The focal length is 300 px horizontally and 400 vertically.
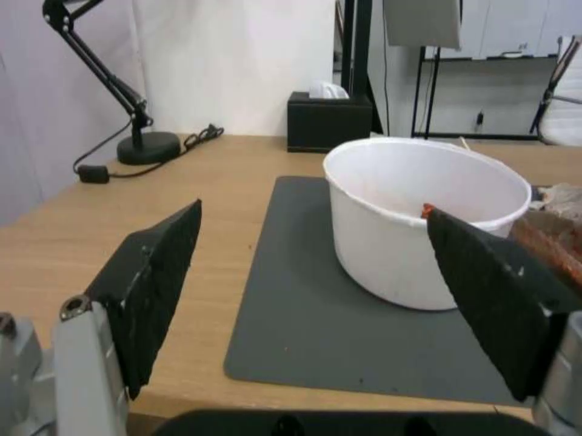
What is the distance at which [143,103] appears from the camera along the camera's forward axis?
0.69 metres

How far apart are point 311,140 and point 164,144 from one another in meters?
0.35

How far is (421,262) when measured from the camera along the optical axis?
0.931 feet

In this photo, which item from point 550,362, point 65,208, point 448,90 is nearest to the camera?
point 550,362

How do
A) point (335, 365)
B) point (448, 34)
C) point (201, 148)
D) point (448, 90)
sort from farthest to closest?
point (448, 90) → point (448, 34) → point (201, 148) → point (335, 365)

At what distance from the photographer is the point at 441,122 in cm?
296.4

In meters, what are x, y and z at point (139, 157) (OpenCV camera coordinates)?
(-0.337, -0.100, 0.656)

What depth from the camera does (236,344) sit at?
287 millimetres

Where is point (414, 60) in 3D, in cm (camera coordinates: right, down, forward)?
(117.3, -111.5, 277.4)

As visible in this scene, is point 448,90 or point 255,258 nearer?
point 255,258

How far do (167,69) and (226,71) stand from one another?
0.17 m

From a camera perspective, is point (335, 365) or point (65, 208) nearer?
point (335, 365)

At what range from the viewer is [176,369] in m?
0.27

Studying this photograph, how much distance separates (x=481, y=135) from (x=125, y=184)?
10.849 feet

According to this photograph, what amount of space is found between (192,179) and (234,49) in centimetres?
33.7

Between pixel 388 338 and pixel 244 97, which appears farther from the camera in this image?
pixel 244 97

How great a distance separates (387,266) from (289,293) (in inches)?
4.41

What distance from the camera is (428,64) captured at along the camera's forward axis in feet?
9.01

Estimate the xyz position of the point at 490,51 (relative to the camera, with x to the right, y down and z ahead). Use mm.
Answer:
(1751, -1088, 2559)

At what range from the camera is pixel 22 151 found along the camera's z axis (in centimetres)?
86.1

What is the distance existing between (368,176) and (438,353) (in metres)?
0.23

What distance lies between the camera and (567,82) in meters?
2.15

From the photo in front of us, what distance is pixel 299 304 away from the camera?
326 mm
